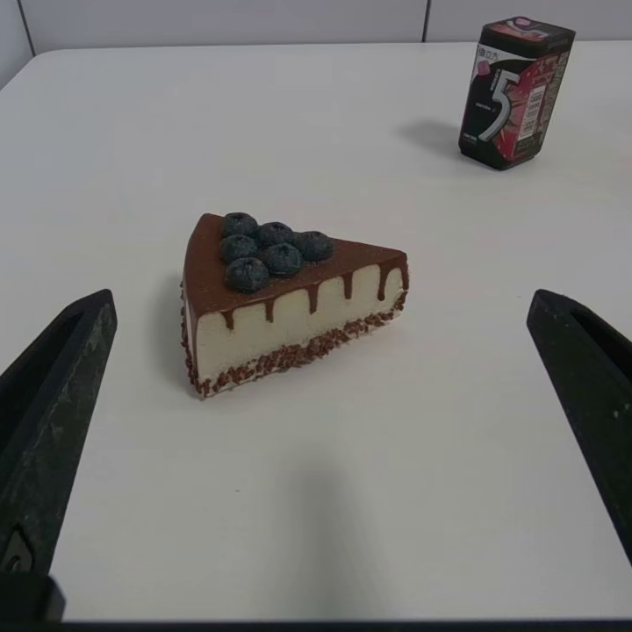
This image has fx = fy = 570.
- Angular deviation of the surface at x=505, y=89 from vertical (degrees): 2
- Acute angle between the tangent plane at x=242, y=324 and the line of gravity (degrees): 2
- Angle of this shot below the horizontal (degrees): 42
